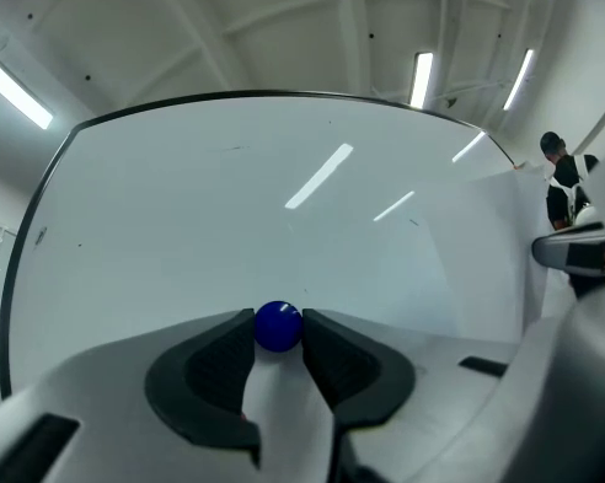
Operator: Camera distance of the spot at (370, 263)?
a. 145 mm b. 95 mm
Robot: a. 145 mm
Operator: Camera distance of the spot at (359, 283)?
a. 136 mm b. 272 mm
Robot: a. 136 mm
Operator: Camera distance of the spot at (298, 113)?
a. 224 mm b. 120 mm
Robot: a. 224 mm
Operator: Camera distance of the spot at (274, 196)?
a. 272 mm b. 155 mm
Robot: b. 155 mm
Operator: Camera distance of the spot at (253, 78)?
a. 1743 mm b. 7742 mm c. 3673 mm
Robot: a. 1743 mm
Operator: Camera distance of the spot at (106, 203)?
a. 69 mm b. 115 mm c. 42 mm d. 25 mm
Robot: b. 115 mm
